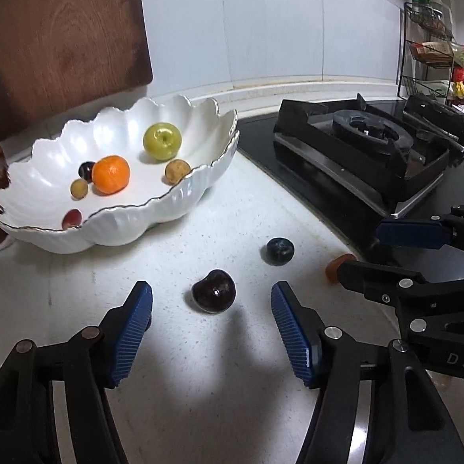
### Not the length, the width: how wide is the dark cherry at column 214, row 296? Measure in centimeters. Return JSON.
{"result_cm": 3}

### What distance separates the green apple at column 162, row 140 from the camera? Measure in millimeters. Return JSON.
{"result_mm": 273}

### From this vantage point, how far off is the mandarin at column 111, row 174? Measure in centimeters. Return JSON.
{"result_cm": 24}

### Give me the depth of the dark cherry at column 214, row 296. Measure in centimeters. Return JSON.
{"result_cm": 15}

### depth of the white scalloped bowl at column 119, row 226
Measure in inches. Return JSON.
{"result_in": 6}

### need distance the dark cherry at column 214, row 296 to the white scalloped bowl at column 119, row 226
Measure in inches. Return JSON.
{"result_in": 3}

